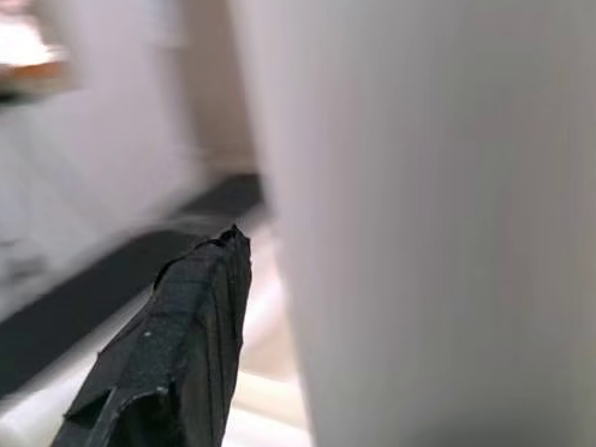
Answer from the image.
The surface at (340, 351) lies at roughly 2.6 in from the camera.
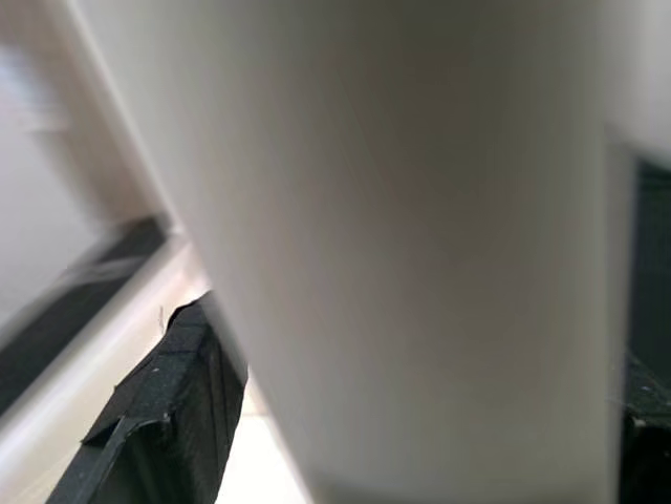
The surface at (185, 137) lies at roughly 2.6 in from the camera.
